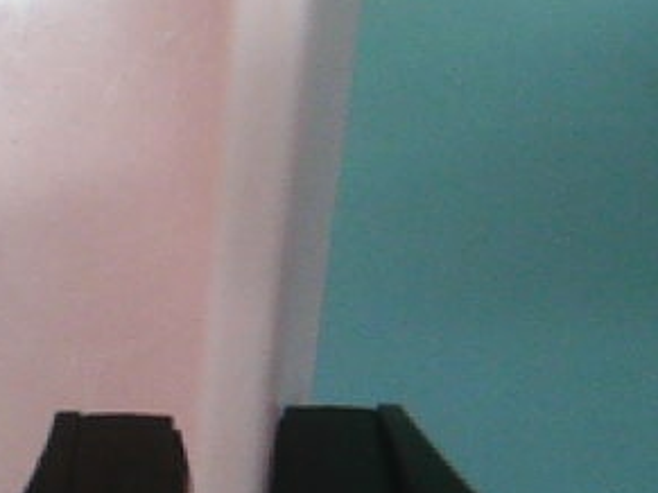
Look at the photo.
[request] Which is at a greater distance from the camera, the spot at pixel x=299, y=1 or the spot at pixel x=182, y=310?
[reply] The spot at pixel x=182, y=310
[request] how far the spot at pixel x=304, y=130 from the spot at pixel x=141, y=476
[millimeters]
[reply] Roughly 44 millimetres
[request] Camera-wise, the spot at pixel x=304, y=130 or the spot at pixel x=89, y=80, which is closer?
[reply] The spot at pixel x=304, y=130
[request] I need to know which of the spot at pixel x=227, y=308 and the spot at pixel x=64, y=265 is farther from the camera.
[reply] The spot at pixel x=64, y=265
[request] Please tell me the depth of the spot at pixel x=141, y=476 as seen from the camera. [millimeters]
[reply] Roughly 98 millimetres
[request] The spot at pixel x=299, y=1 to the spot at pixel x=227, y=308, how far, in millimeters?
[reply] Roughly 32 millimetres
